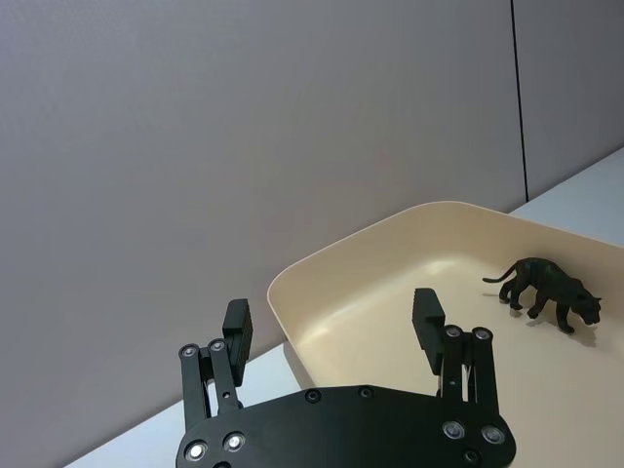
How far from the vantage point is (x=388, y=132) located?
0.422 metres

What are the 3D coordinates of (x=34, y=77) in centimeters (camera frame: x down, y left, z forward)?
(-10.9, 20.2, 27.5)

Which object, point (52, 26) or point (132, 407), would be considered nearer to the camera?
point (52, 26)

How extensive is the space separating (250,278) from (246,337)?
22.9 cm

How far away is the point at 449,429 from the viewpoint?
111mm

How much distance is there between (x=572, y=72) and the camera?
0.529m

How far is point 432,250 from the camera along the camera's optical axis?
0.467 meters

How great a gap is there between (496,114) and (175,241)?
1.366ft

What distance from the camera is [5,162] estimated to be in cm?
28.0

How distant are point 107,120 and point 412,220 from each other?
0.327 metres

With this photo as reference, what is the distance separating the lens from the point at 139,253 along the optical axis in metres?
0.340

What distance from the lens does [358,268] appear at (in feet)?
1.443

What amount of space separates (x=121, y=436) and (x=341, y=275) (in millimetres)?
273

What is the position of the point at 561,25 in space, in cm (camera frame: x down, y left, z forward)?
(-26.4, -32.3, 49.6)

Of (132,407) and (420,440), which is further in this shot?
(132,407)

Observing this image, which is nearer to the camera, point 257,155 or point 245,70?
point 245,70

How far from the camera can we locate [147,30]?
0.299m

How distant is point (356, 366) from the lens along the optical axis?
365 millimetres

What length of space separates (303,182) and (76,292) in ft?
0.745

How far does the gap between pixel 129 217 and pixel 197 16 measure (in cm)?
17.7

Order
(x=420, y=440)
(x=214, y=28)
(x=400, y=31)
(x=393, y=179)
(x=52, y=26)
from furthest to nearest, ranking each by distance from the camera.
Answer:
(x=393, y=179) > (x=400, y=31) > (x=214, y=28) > (x=52, y=26) > (x=420, y=440)

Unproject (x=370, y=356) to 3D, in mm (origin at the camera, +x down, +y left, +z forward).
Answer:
(124, -55, 373)

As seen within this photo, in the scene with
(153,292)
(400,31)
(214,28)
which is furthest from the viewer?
(400,31)
